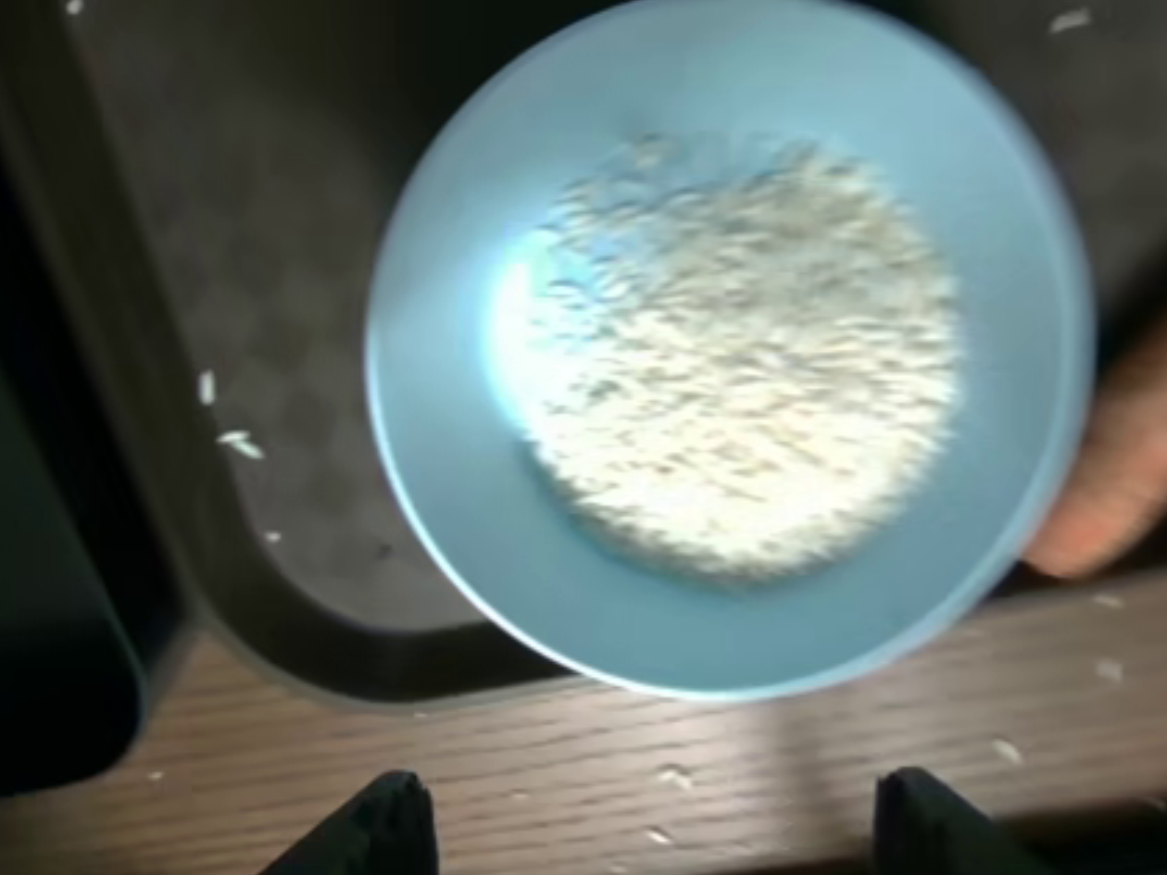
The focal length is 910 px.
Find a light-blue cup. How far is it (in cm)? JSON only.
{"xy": [798, 68], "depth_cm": 15.0}
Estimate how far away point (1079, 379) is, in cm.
15.1
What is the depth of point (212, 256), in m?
0.192
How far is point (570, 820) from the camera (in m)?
0.240
